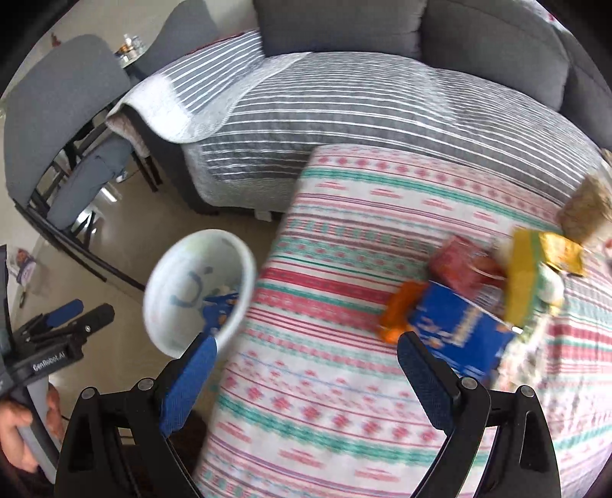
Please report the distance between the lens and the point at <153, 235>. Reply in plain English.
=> Roughly 80.5 cm from the viewpoint.
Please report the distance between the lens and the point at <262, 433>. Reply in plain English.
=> Roughly 17.8 cm from the viewpoint.
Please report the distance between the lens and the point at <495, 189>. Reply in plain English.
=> Roughly 24.7 cm from the viewpoint.
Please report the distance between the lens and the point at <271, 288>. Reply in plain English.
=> Roughly 24.8 cm from the viewpoint.
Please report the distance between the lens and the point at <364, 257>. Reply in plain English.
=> Roughly 24.5 cm from the viewpoint.
